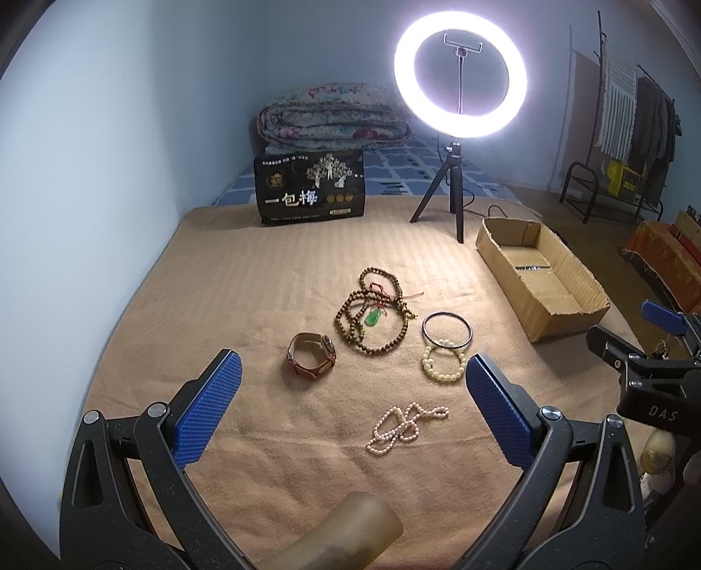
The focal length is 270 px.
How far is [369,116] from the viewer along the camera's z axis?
1067mm

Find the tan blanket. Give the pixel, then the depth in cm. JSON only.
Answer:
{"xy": [263, 280], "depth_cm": 43.5}

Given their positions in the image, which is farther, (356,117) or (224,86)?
(356,117)

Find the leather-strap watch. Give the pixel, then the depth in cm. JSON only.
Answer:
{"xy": [312, 354], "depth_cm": 32.6}

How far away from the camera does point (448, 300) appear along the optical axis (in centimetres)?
39.6

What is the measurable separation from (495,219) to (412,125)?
0.89 meters

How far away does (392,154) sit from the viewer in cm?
109.3

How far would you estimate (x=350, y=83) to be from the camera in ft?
3.36

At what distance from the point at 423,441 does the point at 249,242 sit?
1.550 feet

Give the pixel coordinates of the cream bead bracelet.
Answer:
[444,364]

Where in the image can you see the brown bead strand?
(359, 327)

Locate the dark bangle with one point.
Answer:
(447, 330)

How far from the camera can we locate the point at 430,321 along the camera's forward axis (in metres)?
0.36

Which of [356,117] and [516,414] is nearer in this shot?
[516,414]

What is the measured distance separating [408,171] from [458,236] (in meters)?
0.49

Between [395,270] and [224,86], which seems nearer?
[395,270]

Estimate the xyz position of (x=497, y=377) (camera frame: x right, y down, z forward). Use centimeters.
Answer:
(5.3, 3.7, 8.4)

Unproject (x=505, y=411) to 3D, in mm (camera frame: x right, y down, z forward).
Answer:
(52, 45, 71)

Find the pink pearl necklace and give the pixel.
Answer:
[405,426]

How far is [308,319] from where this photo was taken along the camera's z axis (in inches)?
14.64

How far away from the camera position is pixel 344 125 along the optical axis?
1.09 meters

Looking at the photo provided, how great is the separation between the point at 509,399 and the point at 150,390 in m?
0.39

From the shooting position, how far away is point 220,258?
48.4cm
